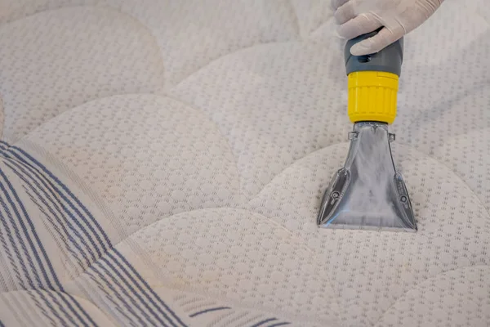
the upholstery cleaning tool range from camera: 97.1 centimetres
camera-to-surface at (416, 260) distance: 93.4 centimetres
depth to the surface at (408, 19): 100.2 centimetres
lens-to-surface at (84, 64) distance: 108.9 centimetres
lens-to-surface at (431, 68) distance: 109.1 centimetres
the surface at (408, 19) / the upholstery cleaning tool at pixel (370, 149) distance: 16.4 centimetres
